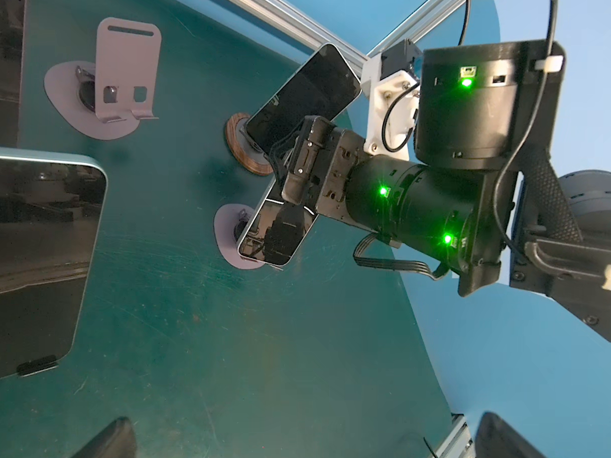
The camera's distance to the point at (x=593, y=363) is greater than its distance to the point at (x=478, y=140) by 34 centimeters.
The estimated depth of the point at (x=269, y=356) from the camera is 39 centimeters.
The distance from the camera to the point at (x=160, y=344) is 31 centimeters.
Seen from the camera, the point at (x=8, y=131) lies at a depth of 23 centimeters.
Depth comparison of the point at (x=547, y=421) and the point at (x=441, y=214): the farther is the point at (x=547, y=421).
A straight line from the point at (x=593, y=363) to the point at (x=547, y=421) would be 12 centimeters long.
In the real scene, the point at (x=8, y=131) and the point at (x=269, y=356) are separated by 30 centimeters, point to point.
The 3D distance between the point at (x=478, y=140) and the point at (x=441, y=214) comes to 5 centimeters.
